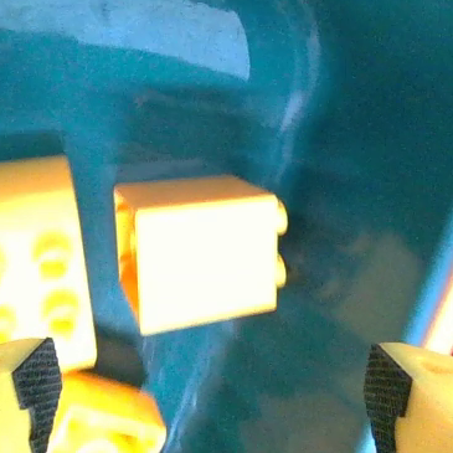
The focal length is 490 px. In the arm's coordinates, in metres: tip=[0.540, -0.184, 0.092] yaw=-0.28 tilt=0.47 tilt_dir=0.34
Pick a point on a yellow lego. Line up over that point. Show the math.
Yellow lego: pixel (199, 260)
Where the gripper would land: (162, 298)
Offset right in the picture ≈ 0.010 m
Offset up in the picture ≈ 0.010 m
Picture right, in the arm's axes = (cos(yaw), sin(yaw)) = (cos(-0.28), sin(-0.28)) = (0.961, -0.276)
Picture up, in the arm's axes = (-sin(yaw), cos(yaw)) = (0.276, 0.961)
Move = offset right × picture right + offset up × picture up = 0.010 × (0.961, -0.276) + 0.010 × (0.276, 0.961) = (0.012, 0.007) m
New position = tip + move = (0.540, -0.184) + (0.012, 0.007) = (0.552, -0.177) m
Length of the move = √(0.012² + 0.007²) = 0.014 m
Lined up already (within 0.02 m)? 0.014 < 0.02, so yes
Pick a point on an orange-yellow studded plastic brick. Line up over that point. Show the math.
Orange-yellow studded plastic brick: pixel (9, 216)
Where the gripper would land: (162, 298)
Offset right in the picture ≈ -0.035 m
Offset up in the picture ≈ 0.021 m
Picture right, in the arm's axes = (cos(yaw), sin(yaw)) = (cos(-0.28), sin(-0.28)) = (0.961, -0.276)
Picture up, in the arm's axes = (-sin(yaw), cos(yaw)) = (0.276, 0.961)
Move = offset right × picture right + offset up × picture up = -0.035 × (0.961, -0.276) + 0.021 × (0.276, 0.961) = (-0.028, 0.030) m
New position = tip + move = (0.540, -0.184) + (-0.028, 0.030) = (0.512, -0.154) m
Length of the move = √((-0.028)² + 0.030²) = 0.041 m
Lined up already (within 0.02 m)? 0.041 ≥ 0.02, so no
